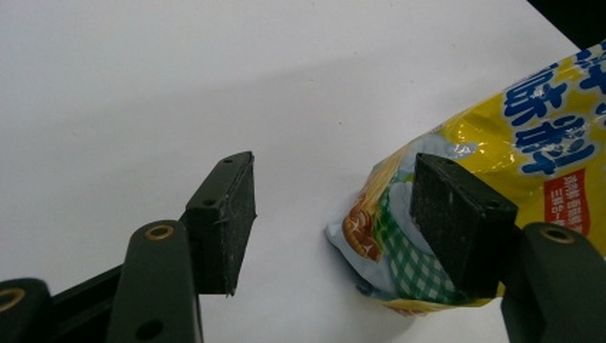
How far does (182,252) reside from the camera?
0.064 meters

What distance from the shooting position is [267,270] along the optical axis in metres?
0.172

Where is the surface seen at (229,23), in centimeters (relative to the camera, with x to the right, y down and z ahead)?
(-6.2, -12.4, 25.8)

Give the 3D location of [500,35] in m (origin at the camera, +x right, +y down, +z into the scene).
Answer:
(0.275, -0.191, 0.428)

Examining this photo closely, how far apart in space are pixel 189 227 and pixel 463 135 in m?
0.121

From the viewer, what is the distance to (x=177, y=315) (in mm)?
50

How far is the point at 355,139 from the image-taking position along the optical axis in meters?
0.243

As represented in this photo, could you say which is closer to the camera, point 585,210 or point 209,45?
point 585,210

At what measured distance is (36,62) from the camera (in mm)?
186

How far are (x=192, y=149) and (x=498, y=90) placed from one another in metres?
0.345

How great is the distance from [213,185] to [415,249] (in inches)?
3.79

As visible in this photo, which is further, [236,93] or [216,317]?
[236,93]

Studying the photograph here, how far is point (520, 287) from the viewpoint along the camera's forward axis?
64 millimetres

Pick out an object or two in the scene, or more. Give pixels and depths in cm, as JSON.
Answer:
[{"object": "pouch", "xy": [516, 159], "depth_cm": 11.8}]

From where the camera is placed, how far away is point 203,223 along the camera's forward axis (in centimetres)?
7.4

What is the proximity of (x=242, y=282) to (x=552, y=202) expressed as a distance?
0.140m

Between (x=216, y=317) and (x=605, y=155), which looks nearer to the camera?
(x=605, y=155)

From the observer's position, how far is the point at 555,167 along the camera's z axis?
108 mm
